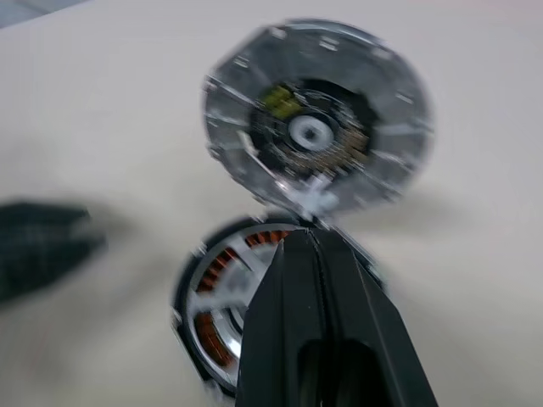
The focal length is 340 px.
- depth reading for the point at (x=226, y=305): 5.9 inches
- depth to the spoked rotor seen at (x=230, y=298): 6.0 inches
- the point at (x=70, y=266) z distance from camera: 6.6 inches
- depth reading for the point at (x=282, y=54): 4.9 inches
